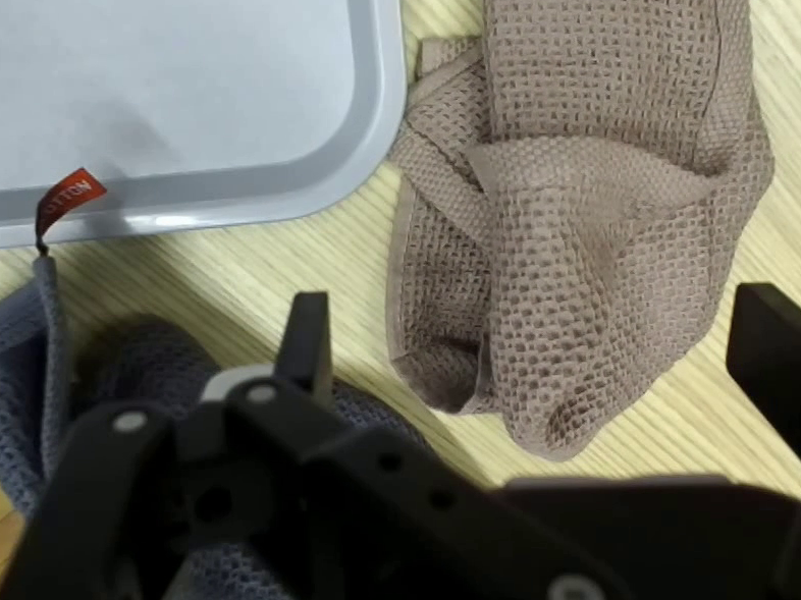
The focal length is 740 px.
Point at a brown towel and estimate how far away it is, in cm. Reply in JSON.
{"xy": [609, 77], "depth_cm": 26.1}
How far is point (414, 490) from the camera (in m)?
0.084
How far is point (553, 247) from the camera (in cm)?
24.6
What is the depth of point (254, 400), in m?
0.110
